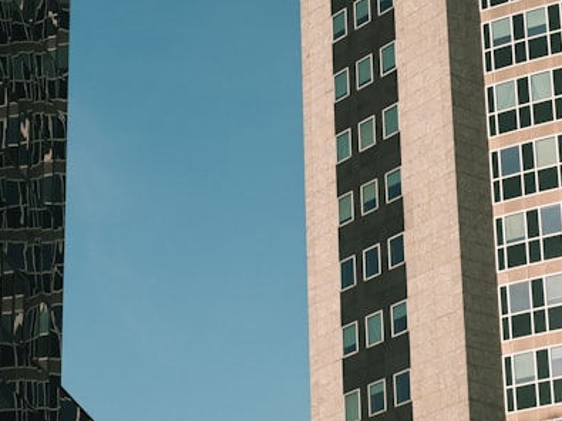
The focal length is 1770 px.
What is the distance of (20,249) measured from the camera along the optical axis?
53220 millimetres

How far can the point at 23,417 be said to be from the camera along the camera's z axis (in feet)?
170

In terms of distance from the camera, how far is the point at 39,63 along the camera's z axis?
56510 millimetres

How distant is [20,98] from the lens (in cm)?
5416

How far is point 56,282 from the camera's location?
2250 inches

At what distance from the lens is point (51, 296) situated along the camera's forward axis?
56.5m

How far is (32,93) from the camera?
55.4 meters
